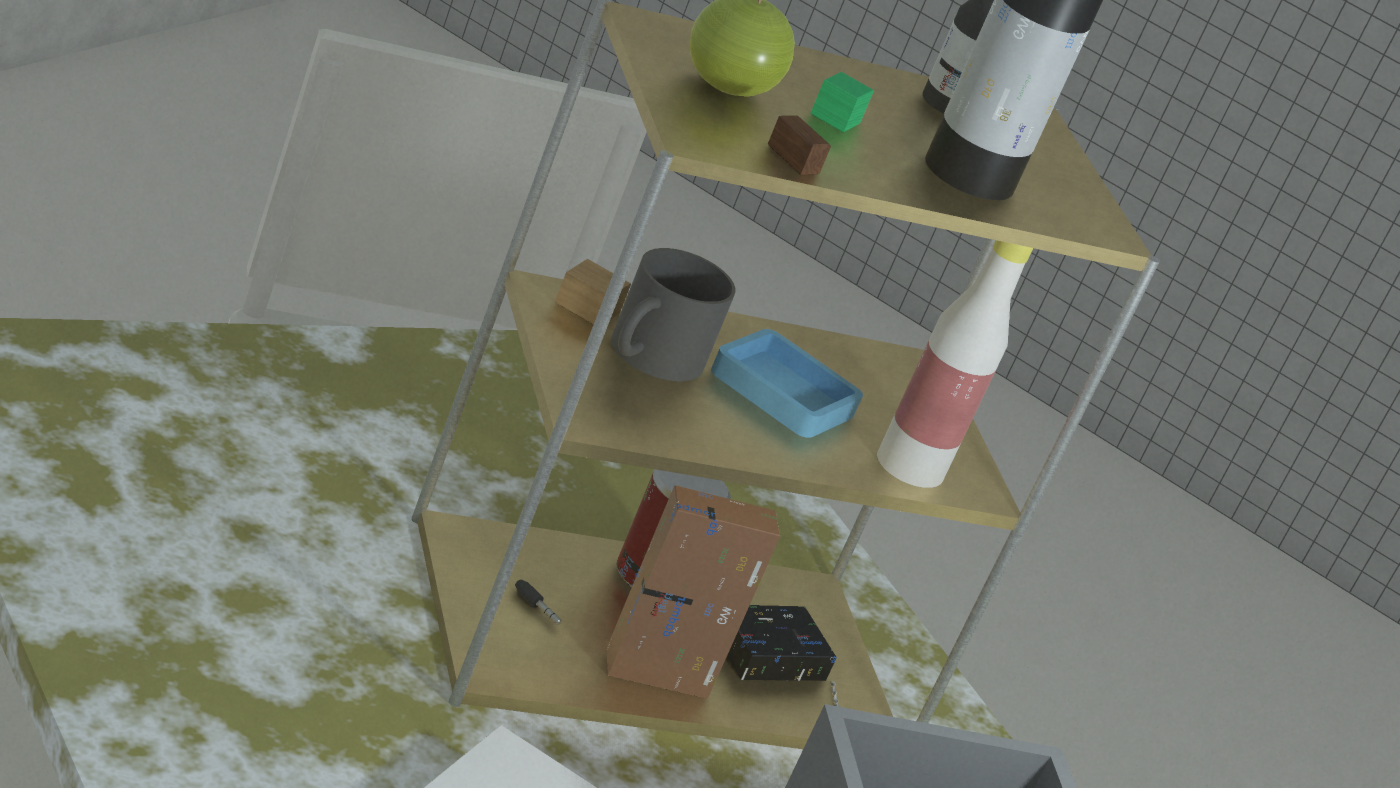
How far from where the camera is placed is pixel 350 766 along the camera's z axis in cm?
213.2

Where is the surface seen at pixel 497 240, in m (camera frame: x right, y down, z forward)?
(-0.252, -0.191, 3.364)

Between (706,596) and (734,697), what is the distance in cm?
12.3

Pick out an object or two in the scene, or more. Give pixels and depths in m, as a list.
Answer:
- box [692, 592]: 2.286 m
- block [799, 145]: 2.032 m

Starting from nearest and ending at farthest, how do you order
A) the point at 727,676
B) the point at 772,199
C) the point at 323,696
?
the point at 323,696, the point at 727,676, the point at 772,199

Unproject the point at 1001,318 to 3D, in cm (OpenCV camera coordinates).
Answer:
(24.3, -6.1, 217.7)

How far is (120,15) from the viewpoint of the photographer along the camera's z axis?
189.45 inches

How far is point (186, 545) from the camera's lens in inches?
90.42

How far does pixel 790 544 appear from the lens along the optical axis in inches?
103.57

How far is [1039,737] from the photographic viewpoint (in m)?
4.014

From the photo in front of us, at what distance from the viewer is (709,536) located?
225.6 centimetres

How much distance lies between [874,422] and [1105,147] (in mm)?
2518

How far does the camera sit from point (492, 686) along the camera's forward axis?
2.259 m

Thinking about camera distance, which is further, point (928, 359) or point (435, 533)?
point (435, 533)

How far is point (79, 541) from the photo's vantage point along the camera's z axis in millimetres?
2251

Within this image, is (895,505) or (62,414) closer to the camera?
(895,505)

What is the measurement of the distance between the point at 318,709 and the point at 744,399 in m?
0.435

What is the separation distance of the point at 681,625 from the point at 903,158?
0.456m
